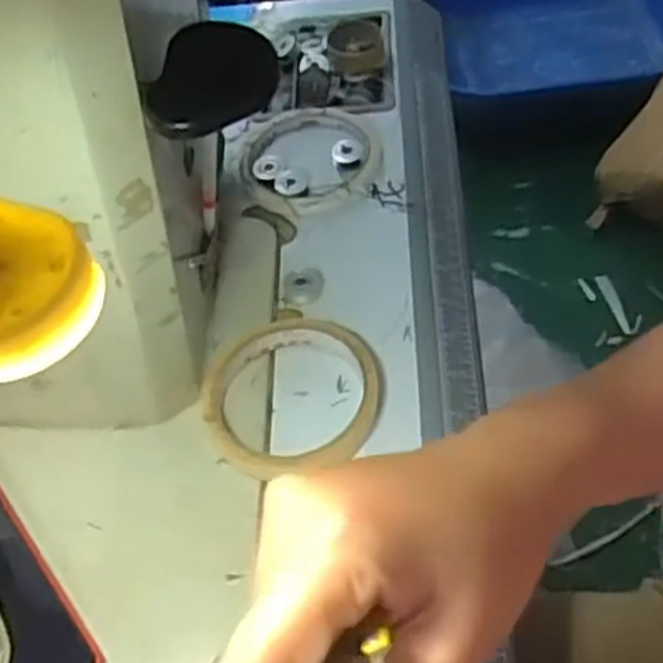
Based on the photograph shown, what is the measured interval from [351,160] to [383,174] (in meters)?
0.02

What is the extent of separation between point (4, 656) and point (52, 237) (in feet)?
0.53

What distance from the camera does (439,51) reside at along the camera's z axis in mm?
659

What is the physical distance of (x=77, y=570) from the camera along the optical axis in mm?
421

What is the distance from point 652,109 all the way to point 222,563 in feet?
3.76

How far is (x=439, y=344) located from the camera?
19.58 inches

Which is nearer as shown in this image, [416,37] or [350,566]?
[350,566]

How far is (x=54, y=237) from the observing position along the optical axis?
0.16 meters

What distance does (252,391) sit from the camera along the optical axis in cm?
48.3

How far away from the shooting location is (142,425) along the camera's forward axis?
1.544ft

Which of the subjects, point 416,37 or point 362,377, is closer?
point 362,377

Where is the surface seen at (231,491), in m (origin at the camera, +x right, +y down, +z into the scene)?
(-0.050, 0.080, 0.448)

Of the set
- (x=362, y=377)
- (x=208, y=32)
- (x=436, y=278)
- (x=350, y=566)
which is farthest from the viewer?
(x=436, y=278)

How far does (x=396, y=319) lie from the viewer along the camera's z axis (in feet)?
1.64

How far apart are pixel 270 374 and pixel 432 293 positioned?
108 millimetres

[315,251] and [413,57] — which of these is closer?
[315,251]

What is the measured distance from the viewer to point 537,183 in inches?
61.16

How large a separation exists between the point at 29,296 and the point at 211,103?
0.17 m

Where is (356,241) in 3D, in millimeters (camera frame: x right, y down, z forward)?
(16, -55, 539)

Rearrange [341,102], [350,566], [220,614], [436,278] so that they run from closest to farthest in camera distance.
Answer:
[350,566] < [220,614] < [436,278] < [341,102]

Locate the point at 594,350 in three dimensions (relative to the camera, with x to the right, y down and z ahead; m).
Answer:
(0.420, 0.030, 1.391)

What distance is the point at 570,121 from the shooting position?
4.902ft

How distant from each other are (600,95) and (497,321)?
42.6 cm
